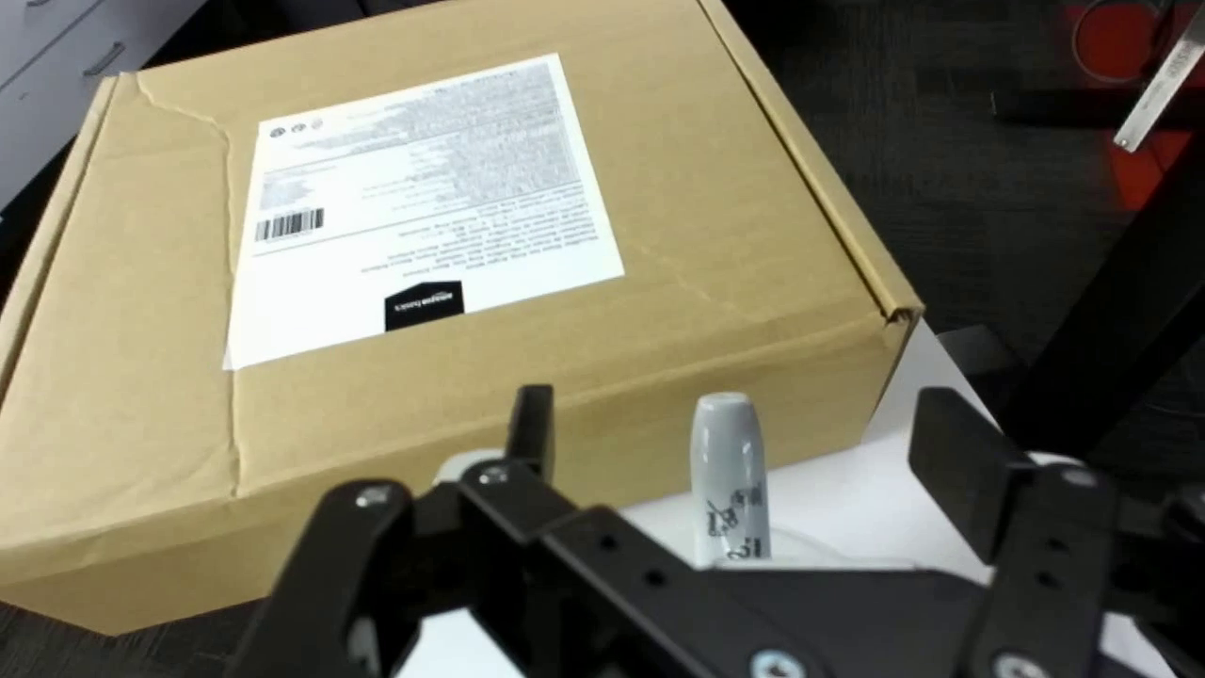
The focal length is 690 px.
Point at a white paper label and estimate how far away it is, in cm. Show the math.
Position in the image: (425, 219)
Edge pixels: (241, 247), (589, 164)
Size in the image = sqrt((589 - 241)^2 + (247 - 164)^2) = 358 px
True size ≈ 13.7 cm
Depth = focal length * true size / size in the image = 690 * 13.7 / 358 = 26.4 cm
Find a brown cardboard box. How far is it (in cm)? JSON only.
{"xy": [173, 458], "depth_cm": 21.2}
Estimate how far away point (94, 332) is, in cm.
24.3
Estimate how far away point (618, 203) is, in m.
0.255
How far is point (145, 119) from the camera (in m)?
0.318
